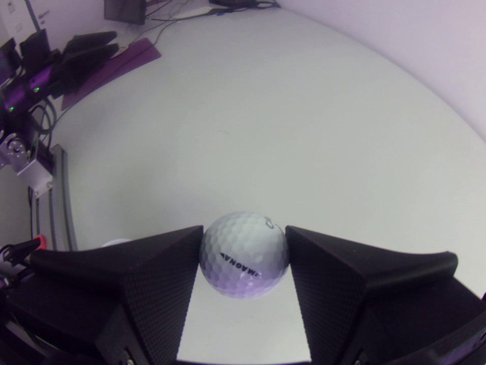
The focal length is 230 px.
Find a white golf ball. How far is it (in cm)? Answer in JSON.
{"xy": [243, 253], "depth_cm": 11.4}
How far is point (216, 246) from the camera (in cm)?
11.8
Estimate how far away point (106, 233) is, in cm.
29.9
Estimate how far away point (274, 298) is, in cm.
24.2
